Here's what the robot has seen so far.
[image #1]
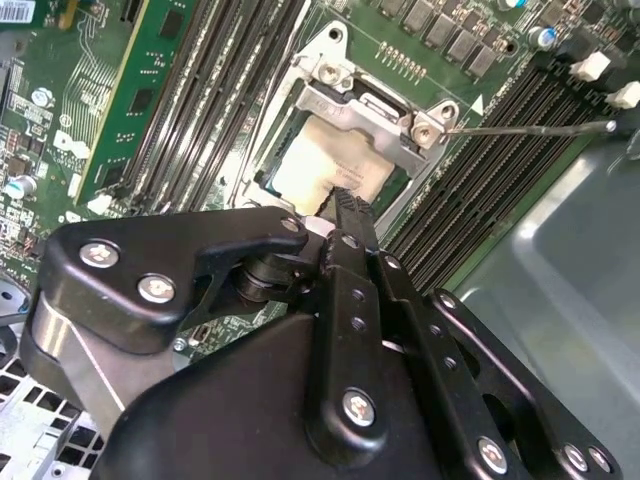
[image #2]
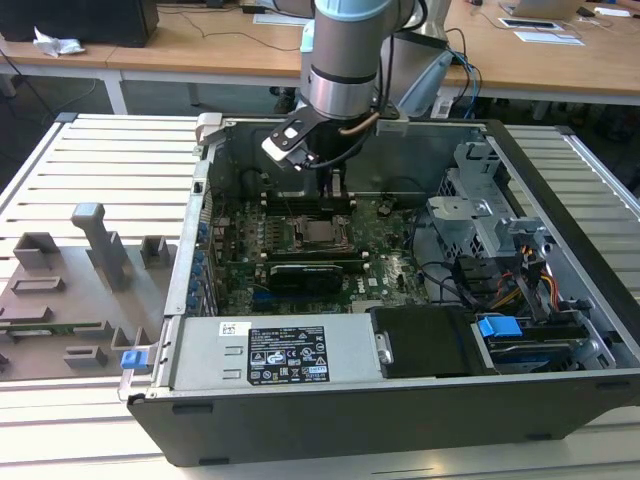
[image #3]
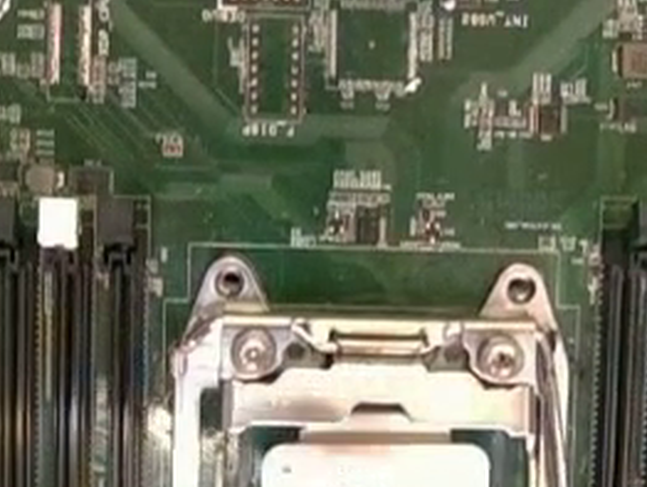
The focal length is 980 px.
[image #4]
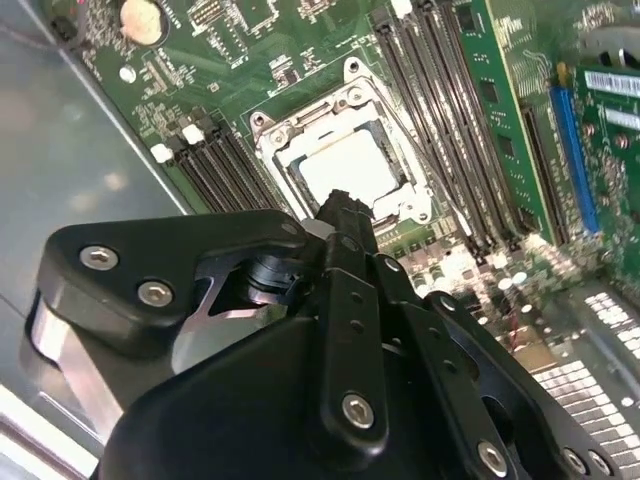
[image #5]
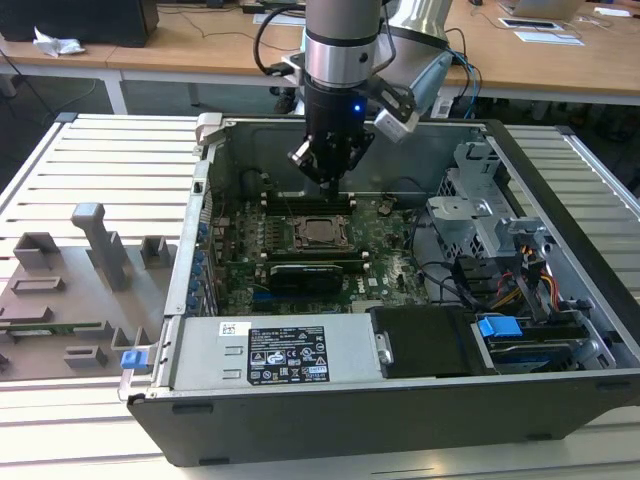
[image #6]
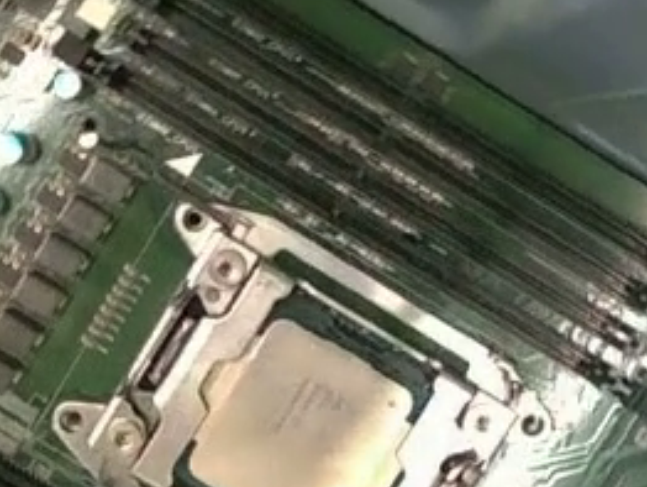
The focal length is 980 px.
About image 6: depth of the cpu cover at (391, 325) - 233 mm
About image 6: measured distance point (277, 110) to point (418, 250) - 46 mm
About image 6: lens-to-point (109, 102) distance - 226 mm
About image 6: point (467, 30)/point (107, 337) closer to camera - Point (467, 30)
